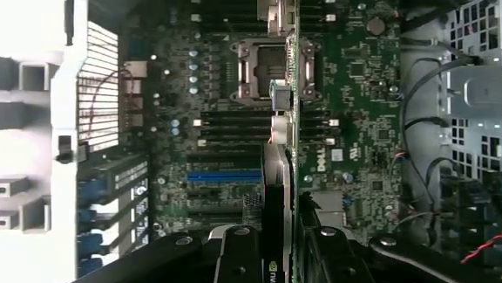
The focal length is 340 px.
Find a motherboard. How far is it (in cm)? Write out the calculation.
Location: (214, 62)
Endpoints: (143, 113), (397, 117)
Span in the image = sqrt((397 - 143)**2 + (117 - 113)**2) = 254 px
True span ~ 28.6 cm
Distance = focal length * true span / span in the image = 340 * 28.6 / 254 = 38.3 cm
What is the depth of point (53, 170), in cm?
23.4
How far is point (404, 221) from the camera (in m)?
0.384
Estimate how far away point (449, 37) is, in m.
0.403
